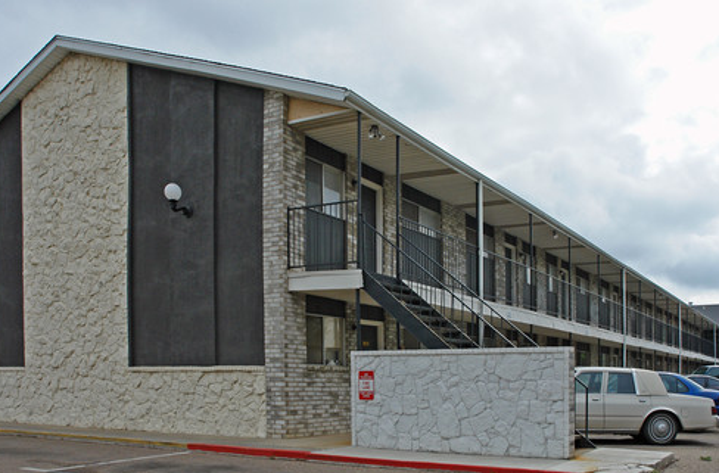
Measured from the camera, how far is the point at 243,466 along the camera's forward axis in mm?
11325

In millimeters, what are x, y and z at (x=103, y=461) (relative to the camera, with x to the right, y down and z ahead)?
(-3806, 3356, 11854)

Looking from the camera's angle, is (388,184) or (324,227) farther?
(388,184)

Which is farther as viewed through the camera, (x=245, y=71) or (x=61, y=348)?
(x=61, y=348)

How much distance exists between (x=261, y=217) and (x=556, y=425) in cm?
651

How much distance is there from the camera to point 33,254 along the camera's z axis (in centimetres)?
1847

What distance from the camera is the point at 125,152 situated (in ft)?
55.3

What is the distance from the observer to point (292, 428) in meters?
14.1

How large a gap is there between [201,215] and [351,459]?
6241mm

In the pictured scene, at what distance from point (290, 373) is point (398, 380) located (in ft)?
8.15

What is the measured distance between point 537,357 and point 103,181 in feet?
34.0

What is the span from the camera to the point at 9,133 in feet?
64.0

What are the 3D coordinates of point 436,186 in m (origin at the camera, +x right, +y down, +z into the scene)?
(1.90, -1.23, 19.74)

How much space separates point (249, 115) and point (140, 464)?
6730 millimetres

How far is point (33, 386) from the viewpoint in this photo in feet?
59.2

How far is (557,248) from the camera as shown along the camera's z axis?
29.0 metres

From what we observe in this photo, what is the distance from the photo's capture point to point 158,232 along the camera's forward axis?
16228mm

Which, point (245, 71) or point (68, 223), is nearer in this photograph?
point (245, 71)

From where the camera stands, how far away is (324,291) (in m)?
14.7

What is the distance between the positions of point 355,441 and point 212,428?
338 centimetres

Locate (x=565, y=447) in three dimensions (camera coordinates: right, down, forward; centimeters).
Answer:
(284, 291, 1105)
